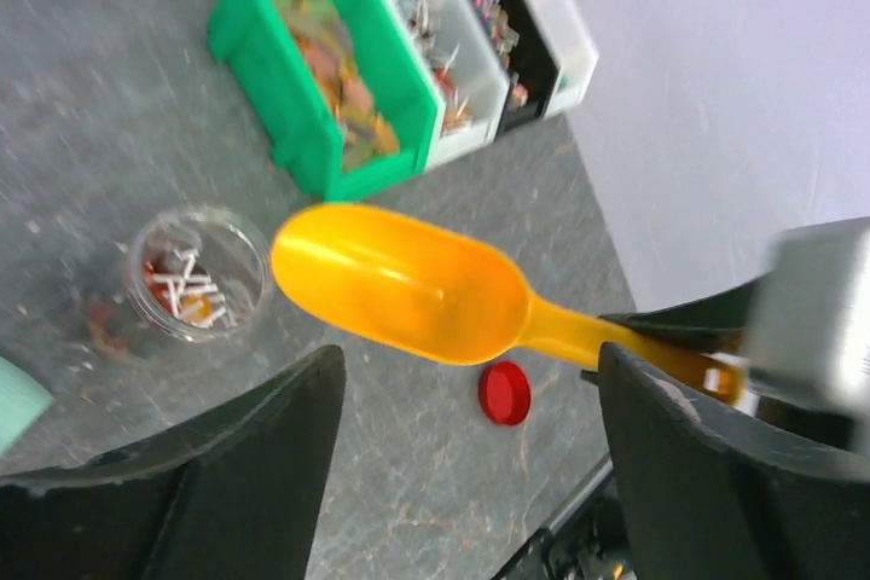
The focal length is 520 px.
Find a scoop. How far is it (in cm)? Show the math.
Position in the image: (405, 283)
Endpoints: (276, 239), (736, 397)
Size in the image = sqrt((736 - 276)**2 + (397 - 239)**2) = 486 px
Physical size ~ 22.0 cm
Distance from the camera = focal length * physical size / size in the image = 520 * 22.0 / 486 = 23.5 cm
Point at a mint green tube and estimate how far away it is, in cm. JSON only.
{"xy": [3, 399], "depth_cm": 23.6}
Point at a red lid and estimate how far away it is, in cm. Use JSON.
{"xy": [504, 389], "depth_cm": 51.9}
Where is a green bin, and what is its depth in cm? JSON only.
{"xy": [251, 42], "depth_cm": 36.9}
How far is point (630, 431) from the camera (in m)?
0.118
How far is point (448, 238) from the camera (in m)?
0.242
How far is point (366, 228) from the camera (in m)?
0.236
